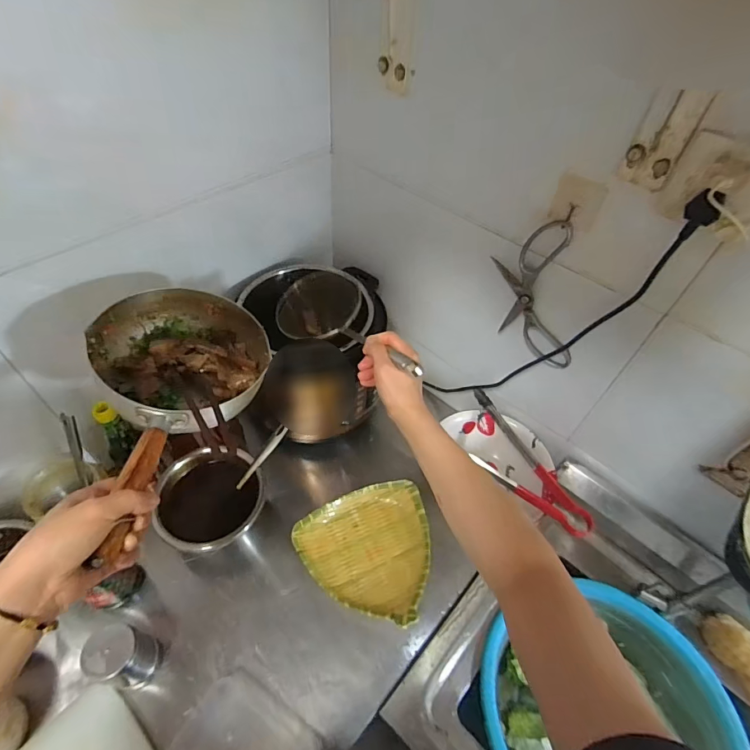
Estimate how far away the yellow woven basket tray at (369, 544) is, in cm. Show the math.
Edges: (399, 479), (399, 625)
Physical span across the line of sight ≈ 24.4 cm
Span in pixels = 625 - 479 = 146 px
Focal length ≈ 430 px
Distance from the camera = focal length × physical span / span in pixels = 430 × 24.4 / 146 = 71.9 cm
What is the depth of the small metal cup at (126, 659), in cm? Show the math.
Edges: (79, 655), (164, 655)
Physical span across the line of sight ≈ 11.1 cm
Span in pixels = 164 - 79 = 85 px
Distance from the camera = focal length × physical span / span in pixels = 430 × 11.1 / 85 = 56.2 cm
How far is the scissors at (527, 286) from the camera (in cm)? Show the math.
Edges: (569, 210), (568, 365)
Physical span across the line of sight ≈ 23.6 cm
Span in pixels = √((569 - 568)² + (365 - 210)²) = 155 px
Distance from the camera = focal length × physical span / span in pixels = 430 × 23.6 / 155 = 65.5 cm
